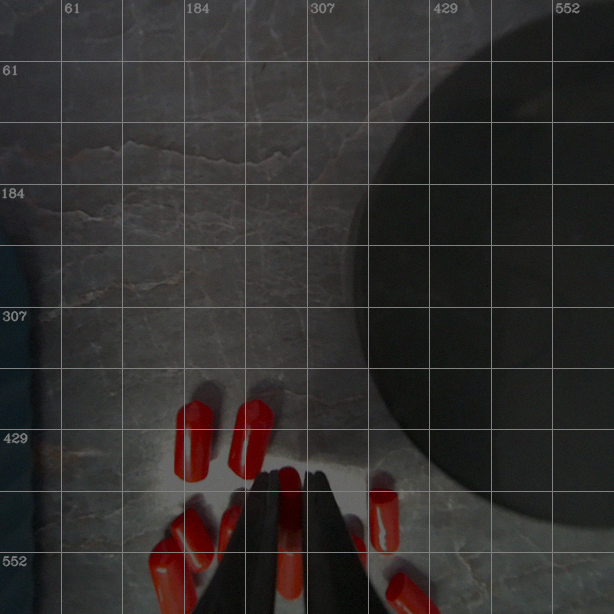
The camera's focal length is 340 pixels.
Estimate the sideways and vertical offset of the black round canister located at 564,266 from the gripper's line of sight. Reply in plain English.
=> 3.7 cm to the right and 7.0 cm up, roughly.
